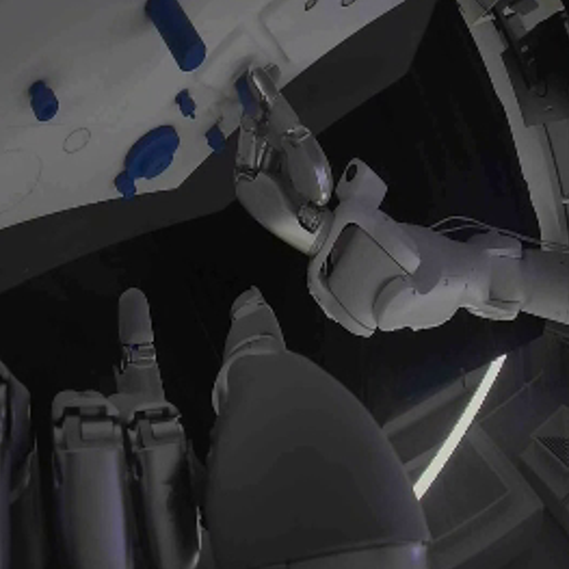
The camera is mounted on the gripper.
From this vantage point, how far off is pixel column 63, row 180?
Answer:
Looks like 202 mm.
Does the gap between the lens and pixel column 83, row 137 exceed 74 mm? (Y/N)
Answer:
Y
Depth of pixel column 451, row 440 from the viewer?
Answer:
That's 1402 mm.
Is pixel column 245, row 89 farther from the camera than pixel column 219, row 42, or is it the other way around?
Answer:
Pixel column 245, row 89, I'd say.
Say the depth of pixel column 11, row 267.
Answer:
Around 231 mm.
